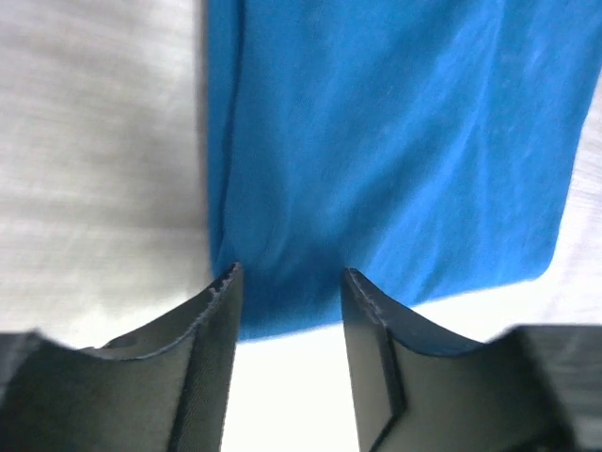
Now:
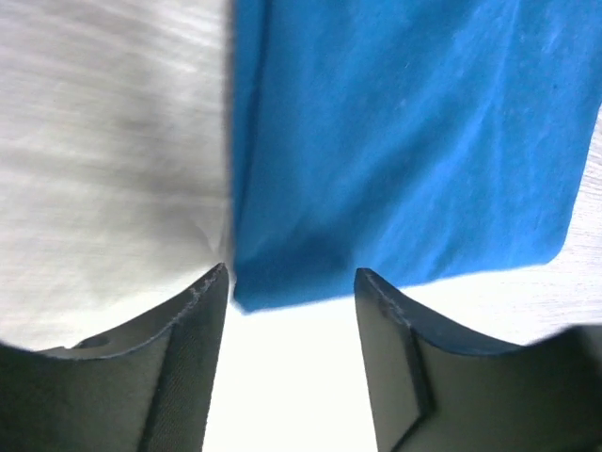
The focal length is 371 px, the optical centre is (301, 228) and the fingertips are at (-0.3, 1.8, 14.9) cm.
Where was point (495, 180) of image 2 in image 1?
[481, 200]
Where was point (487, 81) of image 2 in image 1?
[471, 102]
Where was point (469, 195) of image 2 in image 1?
[456, 216]
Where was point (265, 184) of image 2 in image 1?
[243, 215]
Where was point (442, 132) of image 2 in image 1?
[426, 155]
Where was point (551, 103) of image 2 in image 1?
[535, 121]
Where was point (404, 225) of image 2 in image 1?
[391, 250]
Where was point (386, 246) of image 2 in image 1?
[373, 273]
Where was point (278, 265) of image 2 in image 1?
[265, 292]
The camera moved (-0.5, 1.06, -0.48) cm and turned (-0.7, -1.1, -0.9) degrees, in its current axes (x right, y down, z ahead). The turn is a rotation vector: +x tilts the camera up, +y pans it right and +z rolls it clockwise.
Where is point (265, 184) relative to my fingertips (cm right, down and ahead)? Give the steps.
Same point in image 1: (243, 215)
Lens distortion: small
Without the rotation = (243, 215) rotated by (0.7, 1.1, 0.9) degrees = (250, 210)
Disparity in y = 210 - 184 = 26 px
Pixels from centre = 210 - 228 = -18 px
Depth = (focal length × move down - pixels from centre × move ahead) / disparity = (371 × 1.06 - (-18) × (-0.48)) / 26 = (393.26 - 8.64) / 26 = 384.62 / 26 = 14.8 cm
Right of the camera = (x - centre x) × depth / focal length = (265 - 301) × 14.8 / 371 = -1.4 cm
Down from the camera = (y - centre y) × depth / focal length = (184 - 228) × 14.8 / 371 = -1.8 cm
Offset = (right, down, depth) - fingertips = (-1.4, -1.8, 14.8) - (-0.3, 1.8, 14.9) = (-1.1, -3.6, -0.1) cm
Would the fingertips close on that exact spot? no
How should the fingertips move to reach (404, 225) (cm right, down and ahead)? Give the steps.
Same point in image 1: (391, 250)
Lens distortion: small
Without the rotation = (391, 250) rotated by (0.7, 1.1, 0.9) degrees = (398, 247)
Disparity in y = 247 - 225 = 22 px
Pixels from centre = 247 - 228 = 19 px
Depth = (focal length × move down - pixels from centre × move ahead) / disparity = (371 × 1.06 - 19 × (-0.48)) / 22 = (393.26 - (-9.12)) / 22 = 402.38 / 22 = 18.3 cm
Right of the camera = (x - centre x) × depth / focal length = (404 - 301) × 18.3 / 371 = 5.1 cm
Down from the camera = (y - centre y) × depth / focal length = (225 - 228) × 18.3 / 371 = -0.1 cm
Offset = (right, down, depth) - fingertips = (5.1, -0.1, 18.3) - (-0.3, 1.8, 14.9) = (5.4, -1.9, 3.4) cm
Would the fingertips close on that exact spot? no
